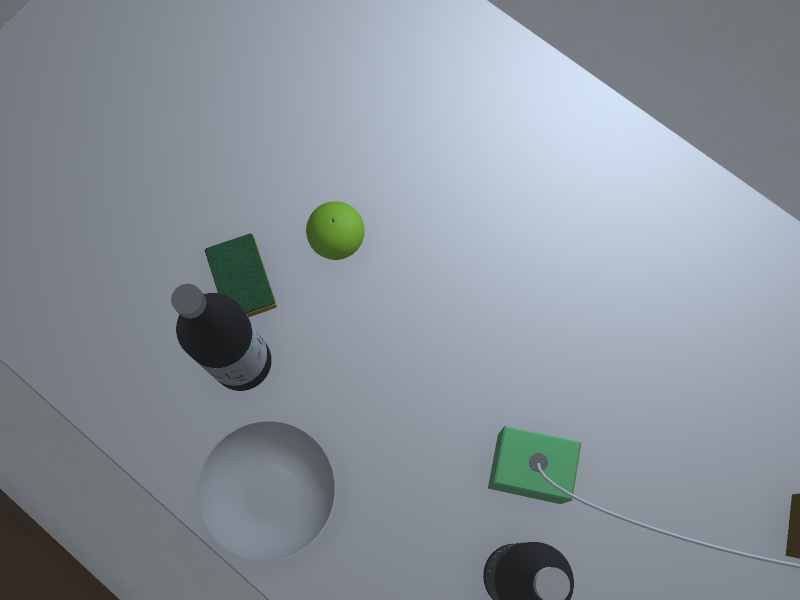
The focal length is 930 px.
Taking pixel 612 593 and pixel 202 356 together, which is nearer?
pixel 202 356

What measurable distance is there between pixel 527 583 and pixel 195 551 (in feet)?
3.77

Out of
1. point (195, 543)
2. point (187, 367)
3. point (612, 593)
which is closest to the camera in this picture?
point (612, 593)

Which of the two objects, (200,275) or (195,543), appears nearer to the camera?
(200,275)

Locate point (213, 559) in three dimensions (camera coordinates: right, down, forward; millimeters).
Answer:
(-372, 518, 1858)

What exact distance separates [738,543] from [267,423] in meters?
0.58

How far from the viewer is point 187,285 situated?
0.89 meters

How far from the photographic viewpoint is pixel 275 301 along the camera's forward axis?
1188mm

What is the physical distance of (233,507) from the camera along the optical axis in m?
1.12

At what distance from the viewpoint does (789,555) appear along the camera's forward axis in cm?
109.7

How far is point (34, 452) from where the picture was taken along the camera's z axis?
191.7cm

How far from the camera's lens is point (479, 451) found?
114.6 centimetres

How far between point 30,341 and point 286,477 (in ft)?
1.23

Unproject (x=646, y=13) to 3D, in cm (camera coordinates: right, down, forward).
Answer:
(57.4, -66.7, 217.0)

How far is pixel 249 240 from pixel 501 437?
406 millimetres

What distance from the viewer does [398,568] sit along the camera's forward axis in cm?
111.0

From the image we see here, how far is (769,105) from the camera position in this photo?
82.90 inches
